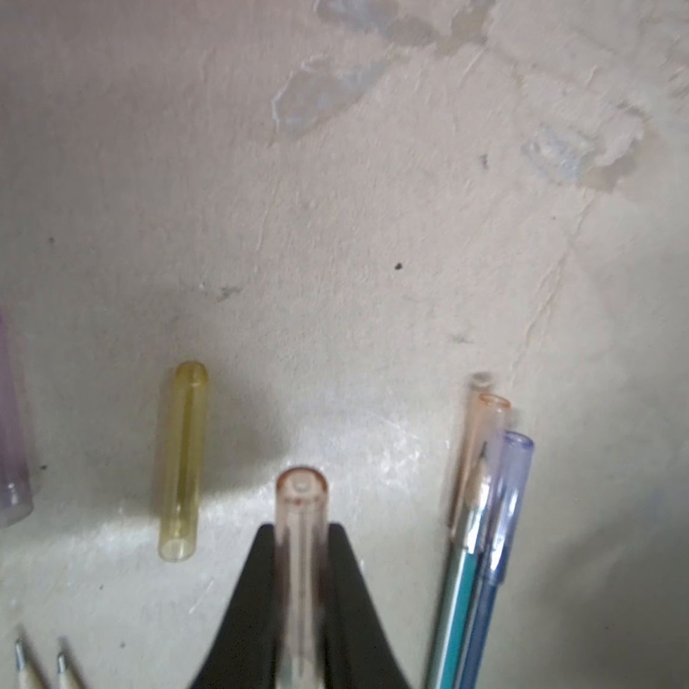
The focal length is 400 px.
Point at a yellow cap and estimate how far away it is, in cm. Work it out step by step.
Position in the image: (183, 460)
Endpoints: (173, 561), (191, 361)
Apparent size = sqrt((191 - 173)**2 + (561 - 361)**2) = 201 px
True size ~ 5.3 cm
Distance = focal length * true size / apparent size = 400 * 5.3 / 201 = 10.5 cm
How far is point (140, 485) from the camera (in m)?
0.11
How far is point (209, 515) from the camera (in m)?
0.11
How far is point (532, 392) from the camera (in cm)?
13.5
